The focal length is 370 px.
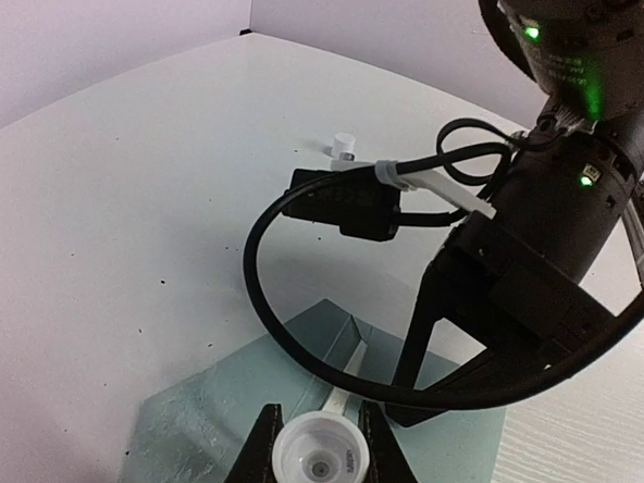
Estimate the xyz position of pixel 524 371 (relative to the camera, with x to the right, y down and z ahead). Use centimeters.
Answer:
(8.0, 5.2, 12.5)

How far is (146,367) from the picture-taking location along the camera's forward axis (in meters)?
0.174

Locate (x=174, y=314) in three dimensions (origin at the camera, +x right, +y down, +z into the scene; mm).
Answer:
(-85, 43, 200)

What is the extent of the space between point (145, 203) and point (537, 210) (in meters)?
0.259

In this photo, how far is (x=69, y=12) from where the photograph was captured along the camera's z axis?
33.6 cm

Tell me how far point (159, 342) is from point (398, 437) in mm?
136

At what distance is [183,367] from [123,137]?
0.844ft

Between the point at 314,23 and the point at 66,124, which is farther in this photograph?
the point at 314,23

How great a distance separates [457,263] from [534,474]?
14.1cm

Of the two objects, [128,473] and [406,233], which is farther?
[406,233]

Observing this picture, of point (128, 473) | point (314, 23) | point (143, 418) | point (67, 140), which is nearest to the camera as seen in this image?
point (128, 473)

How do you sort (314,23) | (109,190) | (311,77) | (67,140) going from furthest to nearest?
(314,23) > (311,77) > (67,140) > (109,190)

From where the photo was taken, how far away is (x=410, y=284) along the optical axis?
0.248 metres

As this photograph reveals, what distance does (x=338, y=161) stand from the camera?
16.2cm

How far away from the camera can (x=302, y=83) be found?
48.3 cm

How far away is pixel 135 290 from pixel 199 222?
0.239ft

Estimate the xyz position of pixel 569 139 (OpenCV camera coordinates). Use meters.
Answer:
(0.099, -0.040, 0.121)

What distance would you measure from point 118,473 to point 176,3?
63.4 centimetres

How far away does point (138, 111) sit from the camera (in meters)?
0.366

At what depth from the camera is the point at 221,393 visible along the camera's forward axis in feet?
0.562

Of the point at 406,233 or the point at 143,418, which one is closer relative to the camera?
the point at 143,418

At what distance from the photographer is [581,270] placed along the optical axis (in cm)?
12.2

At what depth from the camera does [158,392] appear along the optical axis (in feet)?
0.543
